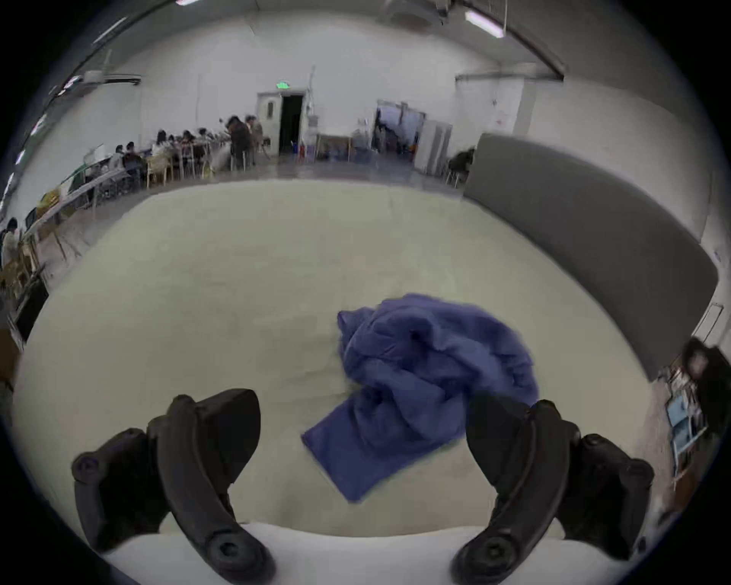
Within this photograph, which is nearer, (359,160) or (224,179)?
(224,179)

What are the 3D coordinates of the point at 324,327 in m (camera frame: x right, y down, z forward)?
(-0.059, 0.049, 0.301)

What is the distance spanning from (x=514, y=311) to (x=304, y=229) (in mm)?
538

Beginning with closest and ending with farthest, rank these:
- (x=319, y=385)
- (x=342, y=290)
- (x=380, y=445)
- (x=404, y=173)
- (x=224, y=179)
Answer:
(x=380, y=445) < (x=319, y=385) < (x=342, y=290) < (x=224, y=179) < (x=404, y=173)

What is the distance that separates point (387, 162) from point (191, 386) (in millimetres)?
8040

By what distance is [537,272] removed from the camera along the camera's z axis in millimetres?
581

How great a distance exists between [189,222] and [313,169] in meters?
4.563

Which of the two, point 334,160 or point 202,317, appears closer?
point 202,317

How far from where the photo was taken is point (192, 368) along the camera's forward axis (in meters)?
0.209

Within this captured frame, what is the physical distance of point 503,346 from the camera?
0.665 ft

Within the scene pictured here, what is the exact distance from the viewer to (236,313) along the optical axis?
0.291m

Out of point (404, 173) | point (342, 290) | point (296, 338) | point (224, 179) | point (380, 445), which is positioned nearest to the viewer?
point (380, 445)

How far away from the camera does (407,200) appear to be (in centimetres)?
89.7

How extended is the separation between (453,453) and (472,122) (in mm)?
9279

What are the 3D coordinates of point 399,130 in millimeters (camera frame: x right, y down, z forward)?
(1180, -5700, 6097)

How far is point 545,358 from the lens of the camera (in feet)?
0.987

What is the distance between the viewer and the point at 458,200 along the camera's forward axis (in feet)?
3.759

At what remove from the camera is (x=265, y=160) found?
489.3cm

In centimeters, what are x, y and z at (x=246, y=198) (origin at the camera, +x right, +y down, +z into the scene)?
(-45.1, -36.1, 69.2)

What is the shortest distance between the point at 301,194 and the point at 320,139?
5983 millimetres

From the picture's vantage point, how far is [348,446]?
0.174 meters

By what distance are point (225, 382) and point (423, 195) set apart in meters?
1.127
